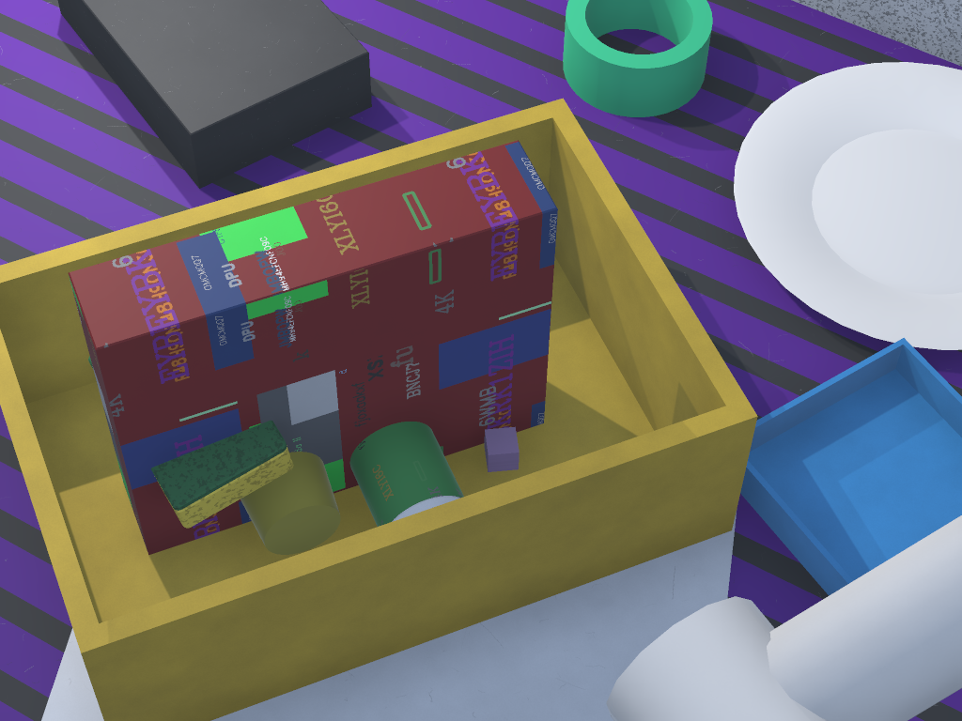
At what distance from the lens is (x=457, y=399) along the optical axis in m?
1.105

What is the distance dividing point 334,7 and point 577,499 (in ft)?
1.724

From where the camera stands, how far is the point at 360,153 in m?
1.303

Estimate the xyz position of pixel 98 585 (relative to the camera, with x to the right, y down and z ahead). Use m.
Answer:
(-0.223, 0.131, 1.093)

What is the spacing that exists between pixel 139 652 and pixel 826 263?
0.533 m

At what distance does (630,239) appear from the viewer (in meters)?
1.100

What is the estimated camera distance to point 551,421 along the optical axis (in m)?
1.165

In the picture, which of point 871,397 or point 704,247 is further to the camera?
point 704,247

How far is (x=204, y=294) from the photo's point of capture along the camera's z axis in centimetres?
96.3

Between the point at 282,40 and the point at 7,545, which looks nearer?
the point at 7,545

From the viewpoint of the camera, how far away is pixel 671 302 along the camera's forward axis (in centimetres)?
107.3

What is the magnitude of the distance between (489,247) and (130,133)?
408 mm

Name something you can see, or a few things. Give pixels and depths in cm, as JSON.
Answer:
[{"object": "tray", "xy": [860, 465], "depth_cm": 115.0}, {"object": "box", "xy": [329, 326], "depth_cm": 100.2}]

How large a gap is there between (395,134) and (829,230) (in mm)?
307

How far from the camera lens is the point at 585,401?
1.174 metres

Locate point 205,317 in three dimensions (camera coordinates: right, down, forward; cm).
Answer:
(-14.0, -2.2, 95.6)

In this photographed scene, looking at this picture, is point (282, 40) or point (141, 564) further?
point (282, 40)

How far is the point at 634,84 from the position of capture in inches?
51.18
